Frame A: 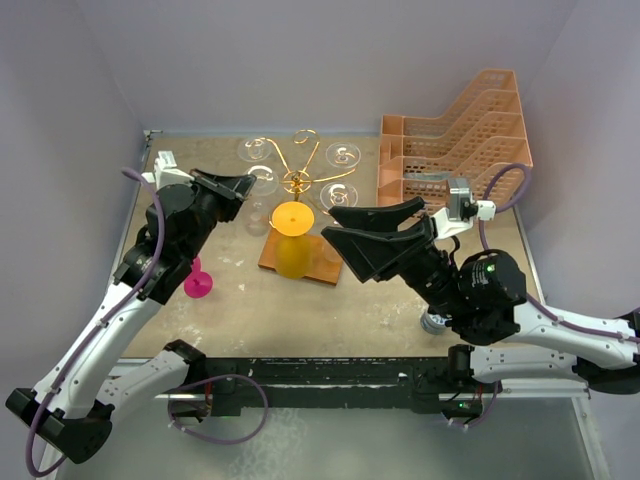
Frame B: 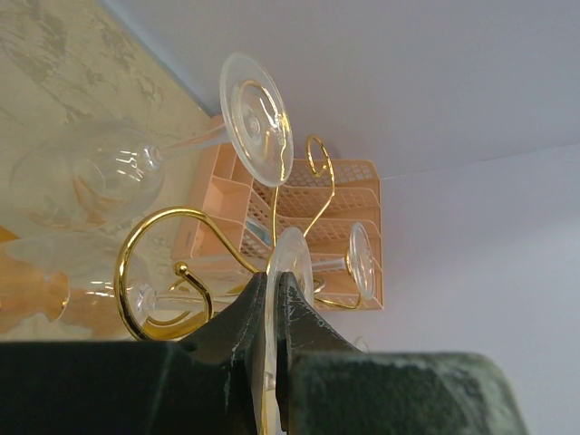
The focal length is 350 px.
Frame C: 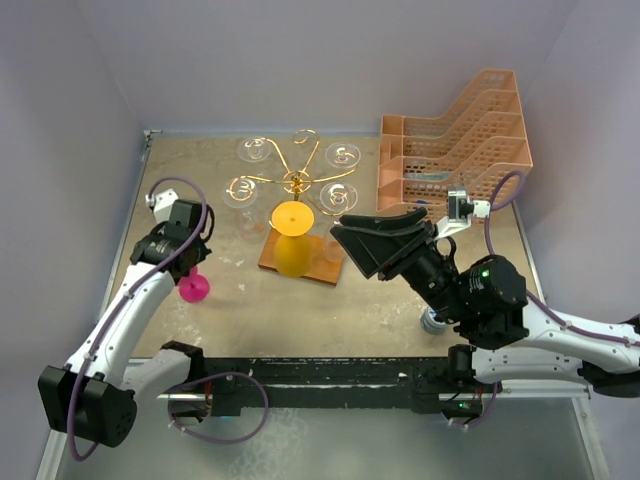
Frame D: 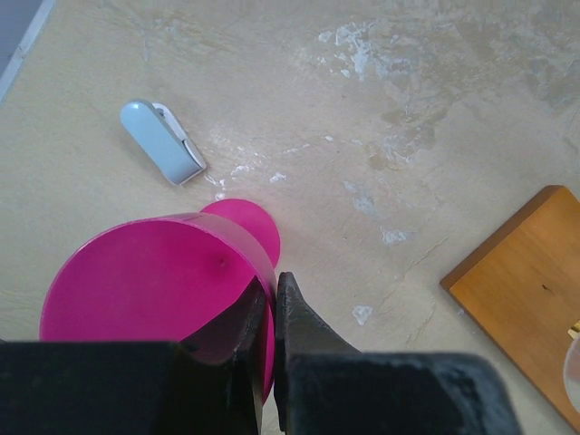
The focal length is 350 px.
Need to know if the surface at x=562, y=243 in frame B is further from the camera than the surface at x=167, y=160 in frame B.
yes
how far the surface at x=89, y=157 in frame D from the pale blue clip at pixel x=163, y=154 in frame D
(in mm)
82
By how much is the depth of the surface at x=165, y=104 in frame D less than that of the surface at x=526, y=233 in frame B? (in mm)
504
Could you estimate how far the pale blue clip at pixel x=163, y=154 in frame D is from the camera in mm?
245
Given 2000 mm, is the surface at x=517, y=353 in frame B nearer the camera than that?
yes
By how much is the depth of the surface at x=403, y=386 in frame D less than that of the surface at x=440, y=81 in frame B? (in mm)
627
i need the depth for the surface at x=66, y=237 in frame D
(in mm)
287
